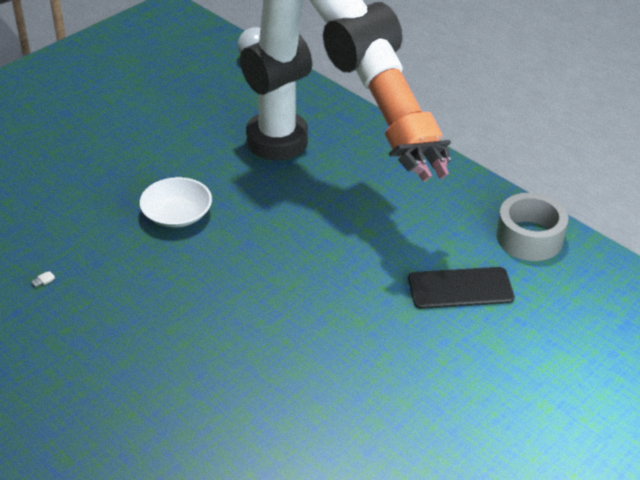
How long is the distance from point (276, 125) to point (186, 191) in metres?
0.187

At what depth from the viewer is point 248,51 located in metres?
1.738

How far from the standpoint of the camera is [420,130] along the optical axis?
5.031 ft

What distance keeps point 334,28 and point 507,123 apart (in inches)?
75.53

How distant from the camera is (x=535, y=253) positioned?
5.463 ft

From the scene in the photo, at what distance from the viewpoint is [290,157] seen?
1842 millimetres

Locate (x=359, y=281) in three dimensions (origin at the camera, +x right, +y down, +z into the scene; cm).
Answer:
(5.8, 6.1, 163.7)

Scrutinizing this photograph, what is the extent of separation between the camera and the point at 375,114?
1943 mm

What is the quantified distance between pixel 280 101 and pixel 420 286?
1.294 feet

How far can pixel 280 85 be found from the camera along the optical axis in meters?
1.752

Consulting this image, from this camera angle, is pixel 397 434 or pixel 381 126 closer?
pixel 397 434

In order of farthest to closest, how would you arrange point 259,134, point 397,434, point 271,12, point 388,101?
point 259,134 > point 271,12 > point 388,101 > point 397,434

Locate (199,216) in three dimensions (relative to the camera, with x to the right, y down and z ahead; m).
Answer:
(-0.184, -0.036, 1.695)

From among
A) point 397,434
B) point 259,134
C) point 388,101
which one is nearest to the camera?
point 397,434

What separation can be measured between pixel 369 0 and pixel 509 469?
279.2cm

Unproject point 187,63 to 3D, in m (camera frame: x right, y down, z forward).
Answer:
(-0.245, -0.326, 2.050)

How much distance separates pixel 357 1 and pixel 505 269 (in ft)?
1.471

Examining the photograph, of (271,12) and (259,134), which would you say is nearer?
(271,12)

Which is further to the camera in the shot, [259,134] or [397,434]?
[259,134]

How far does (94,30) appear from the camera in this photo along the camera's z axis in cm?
212.8

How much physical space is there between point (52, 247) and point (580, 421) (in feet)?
2.663

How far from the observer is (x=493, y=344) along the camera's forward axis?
5.085 feet

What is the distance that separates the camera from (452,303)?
159.6cm
